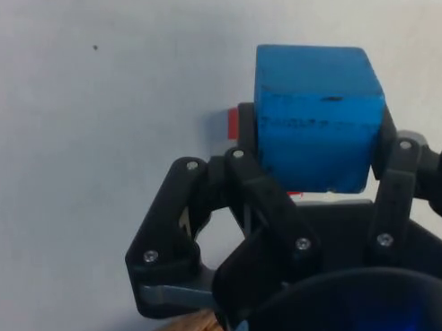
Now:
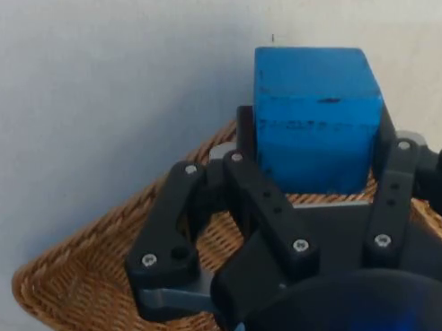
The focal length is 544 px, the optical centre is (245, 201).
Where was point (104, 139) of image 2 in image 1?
hidden
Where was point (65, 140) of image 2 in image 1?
[115, 289]
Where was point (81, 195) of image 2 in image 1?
[125, 325]
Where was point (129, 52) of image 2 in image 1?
hidden
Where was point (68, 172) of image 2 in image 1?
[116, 310]
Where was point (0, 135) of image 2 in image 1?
[66, 287]
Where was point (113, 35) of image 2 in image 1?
hidden
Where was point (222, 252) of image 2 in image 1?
out of view
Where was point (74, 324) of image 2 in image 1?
out of view
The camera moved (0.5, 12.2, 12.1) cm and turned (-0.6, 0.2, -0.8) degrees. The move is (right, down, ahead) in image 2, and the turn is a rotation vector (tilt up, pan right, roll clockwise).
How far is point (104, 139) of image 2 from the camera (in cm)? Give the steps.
Same point in image 1: hidden, so can't triangulate
Depth by eye: about 40.0 cm
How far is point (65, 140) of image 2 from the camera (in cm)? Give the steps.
Same point in image 1: (115, 289)
Lens distortion: small
Corrected for the turn = (115, 289) rotated by (0.6, -0.2, 0.8) degrees = (112, 281)
Disparity in y = 281 - 140 = 141 px
Pixels from centre = 281 - 201 = 80 px
Depth = (focal length * move down - pixels from centre * move ahead) / disparity = (544 * 12.2 - 80 * 12.1) / 141 = (6636.8 - 968) / 141 = 5668.8 / 141 = 40.2 cm
